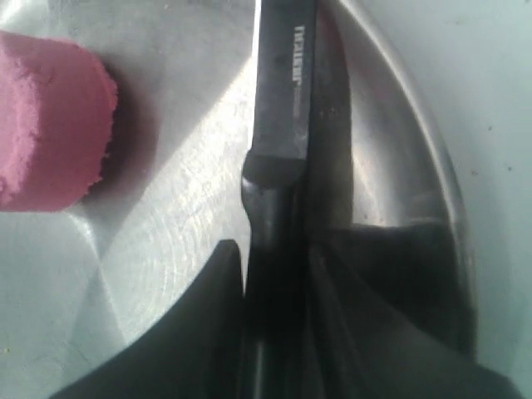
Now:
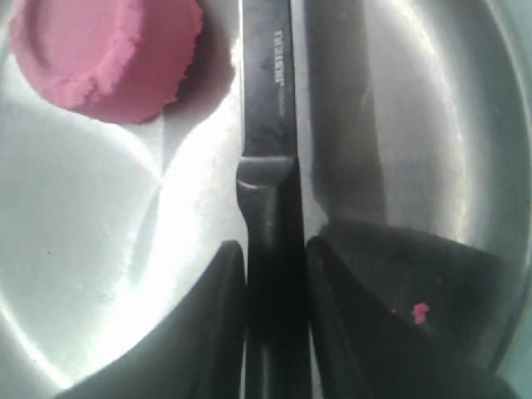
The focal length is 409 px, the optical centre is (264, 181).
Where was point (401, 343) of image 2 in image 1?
on the gripper
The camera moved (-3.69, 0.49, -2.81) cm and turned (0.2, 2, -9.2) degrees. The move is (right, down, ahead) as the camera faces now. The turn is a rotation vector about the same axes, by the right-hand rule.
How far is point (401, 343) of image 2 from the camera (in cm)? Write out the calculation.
Same point in image 1: it moves with the camera, so can't triangulate
Depth ~ 6.9 cm
